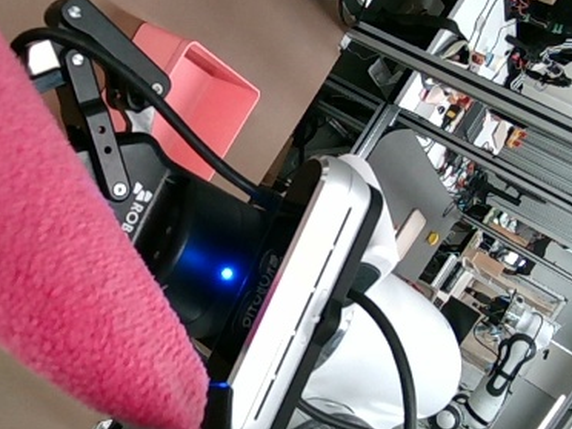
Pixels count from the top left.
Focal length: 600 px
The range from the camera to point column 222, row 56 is 104.3 cm.
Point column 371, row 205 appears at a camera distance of 25.6 cm.
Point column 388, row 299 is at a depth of 32.1 cm.
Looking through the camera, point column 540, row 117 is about 122.8 cm away.
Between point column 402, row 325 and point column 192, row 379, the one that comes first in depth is point column 192, row 379.
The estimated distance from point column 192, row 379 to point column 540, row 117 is 122.7 cm.
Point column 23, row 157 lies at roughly 14.0 cm from the camera.
